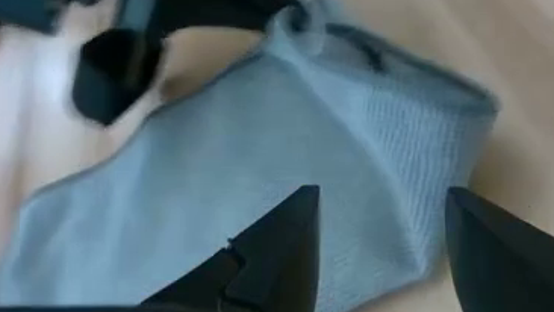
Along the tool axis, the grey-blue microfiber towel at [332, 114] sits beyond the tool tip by 9.1 cm.
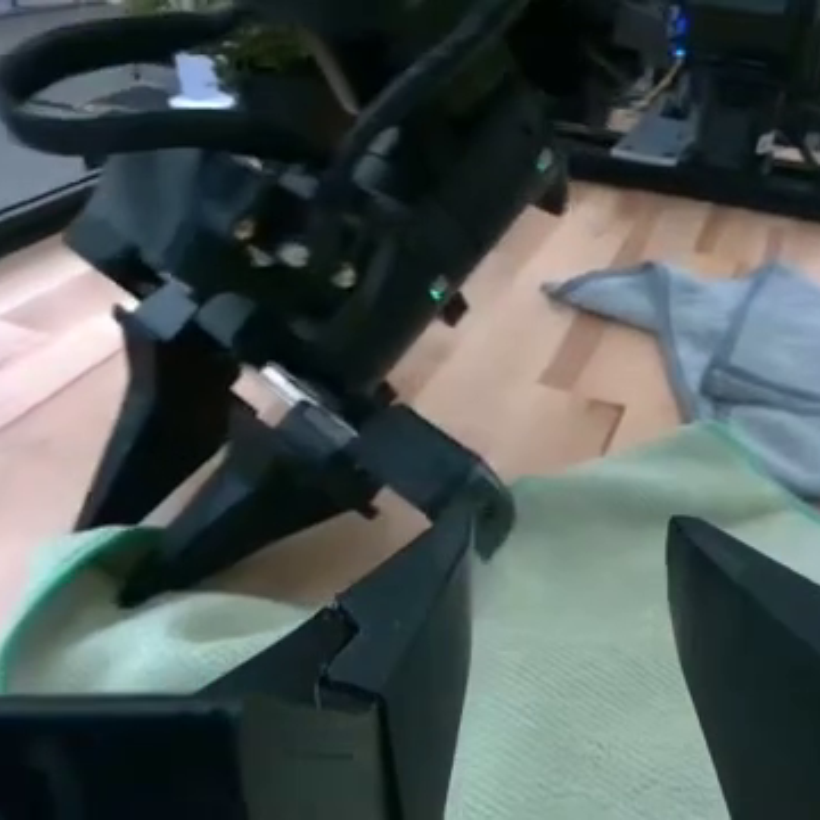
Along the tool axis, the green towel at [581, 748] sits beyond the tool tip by 7.0 cm.
